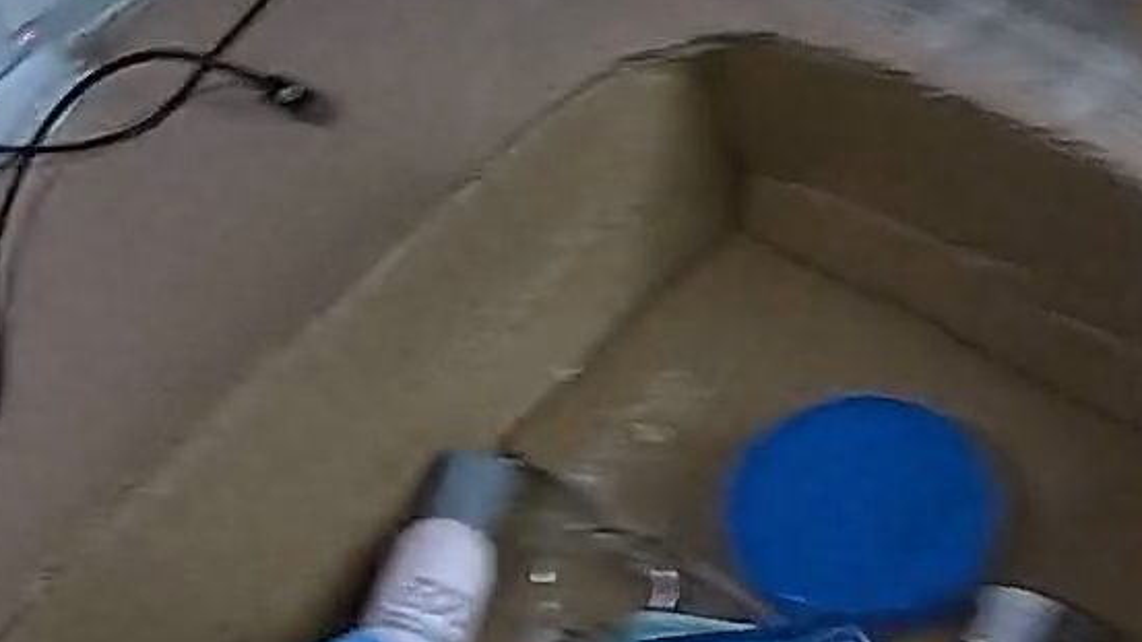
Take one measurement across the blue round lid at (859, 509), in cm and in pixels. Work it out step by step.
Actual size ~ 5.0 cm
Endpoints: (728, 488), (995, 531)
Apparent size = sqrt((995 - 728)**2 + (531 - 488)**2) = 270 px
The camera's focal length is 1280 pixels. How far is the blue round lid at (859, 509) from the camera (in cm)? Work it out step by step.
Distance = focal length * actual size / apparent size = 1280 * 5.0 / 270 = 23.7 cm
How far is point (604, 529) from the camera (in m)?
0.258
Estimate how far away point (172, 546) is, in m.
0.217
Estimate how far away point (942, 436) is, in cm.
24.0
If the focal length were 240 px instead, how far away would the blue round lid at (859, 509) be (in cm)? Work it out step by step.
Distance = focal length * actual size / apparent size = 240 * 5.0 / 270 = 4.4 cm
